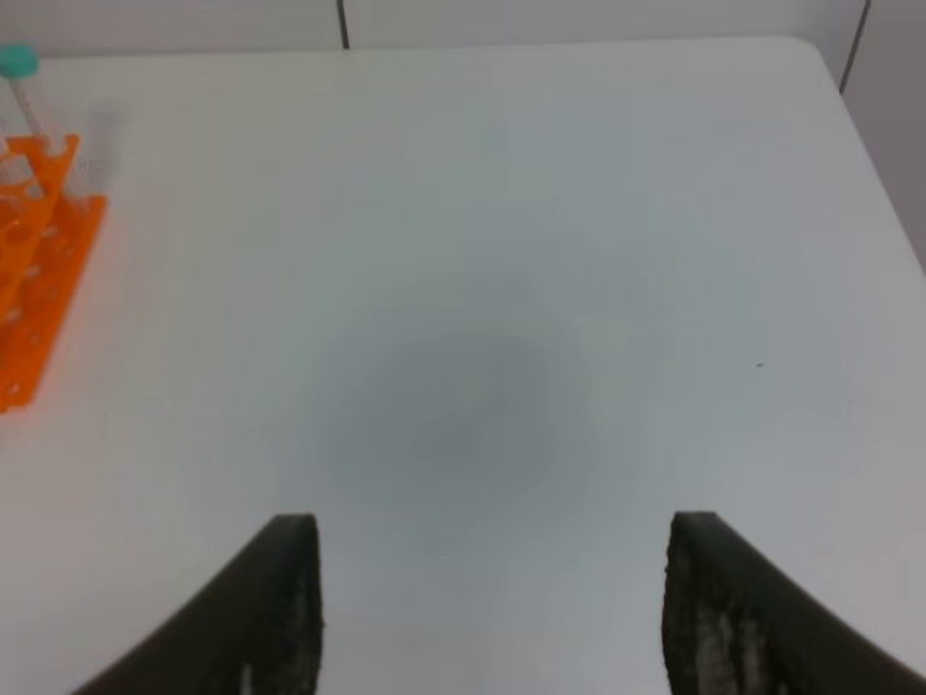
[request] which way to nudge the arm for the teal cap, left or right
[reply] left
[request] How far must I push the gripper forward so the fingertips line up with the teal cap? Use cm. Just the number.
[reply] 38.3
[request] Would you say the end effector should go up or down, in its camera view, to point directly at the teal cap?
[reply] up
